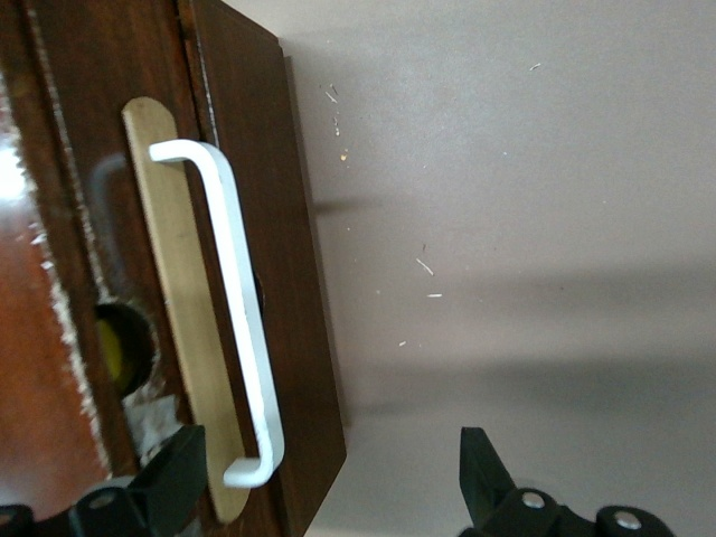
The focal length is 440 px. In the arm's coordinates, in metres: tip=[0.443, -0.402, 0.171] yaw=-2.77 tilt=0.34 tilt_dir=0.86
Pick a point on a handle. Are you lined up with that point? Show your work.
Handle: at (237, 324)
Where the gripper would land: (417, 300)
Gap right in the image ≈ -0.052 m
Gap up in the image ≈ 0.033 m (measured in the arm's xy plane; from this camera angle, the point appears below the landing spot)
Image right, in the arm's axes = (cos(yaw), sin(yaw)) = (cos(-2.77), sin(-2.77)) = (-0.932, -0.363)
Image up, in the arm's axes = (-sin(yaw), cos(yaw)) = (0.363, -0.932)
Move = gap right * image right + gap up * image up = -0.052 * (-0.932, -0.363) + 0.033 * (0.363, -0.932) = (0.060, -0.012) m
Target = tip + move = (0.443, -0.402) + (0.060, -0.012) = (0.503, -0.414) m
Length of the move = sqrt(0.060^2 + (-0.012)^2) = 0.061 m
Lined up (within 0.02 m)? 0.061 >= 0.02, so no
